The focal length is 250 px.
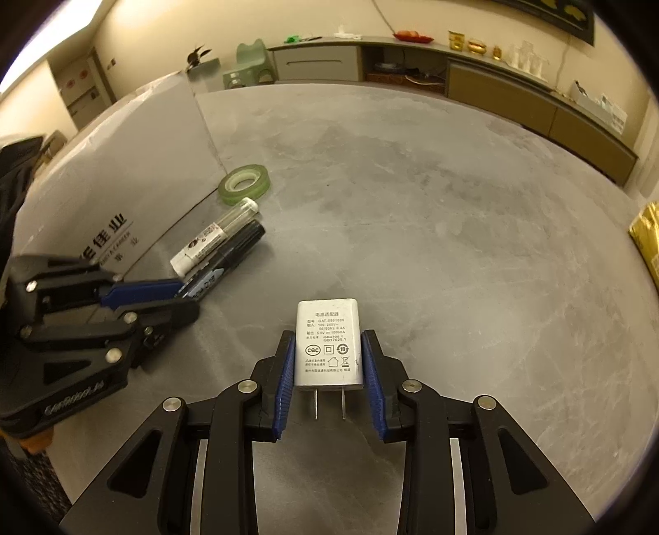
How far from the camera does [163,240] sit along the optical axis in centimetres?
19.5

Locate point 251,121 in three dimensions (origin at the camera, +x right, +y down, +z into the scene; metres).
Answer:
(-0.106, -0.216, 0.307)

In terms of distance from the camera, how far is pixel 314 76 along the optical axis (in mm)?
1230

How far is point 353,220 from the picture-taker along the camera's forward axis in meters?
0.176

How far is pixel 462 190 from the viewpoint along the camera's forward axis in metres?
0.182

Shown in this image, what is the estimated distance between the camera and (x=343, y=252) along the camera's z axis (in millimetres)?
162

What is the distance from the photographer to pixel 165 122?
14.2 cm

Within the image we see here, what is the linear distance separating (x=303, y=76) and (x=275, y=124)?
1.435 metres

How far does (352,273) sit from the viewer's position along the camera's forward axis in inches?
6.02

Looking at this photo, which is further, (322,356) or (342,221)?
(342,221)

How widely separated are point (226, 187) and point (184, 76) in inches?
4.37

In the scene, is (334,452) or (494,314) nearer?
(334,452)

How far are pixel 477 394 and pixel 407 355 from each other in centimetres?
4.6

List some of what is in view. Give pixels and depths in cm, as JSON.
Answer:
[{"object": "white charger plug", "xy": [328, 344], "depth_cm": 10.9}]

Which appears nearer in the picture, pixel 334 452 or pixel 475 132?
pixel 334 452

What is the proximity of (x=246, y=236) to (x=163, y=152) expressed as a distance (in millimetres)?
106

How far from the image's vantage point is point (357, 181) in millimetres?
200

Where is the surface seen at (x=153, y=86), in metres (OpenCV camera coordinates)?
(-0.130, -0.141, 0.119)
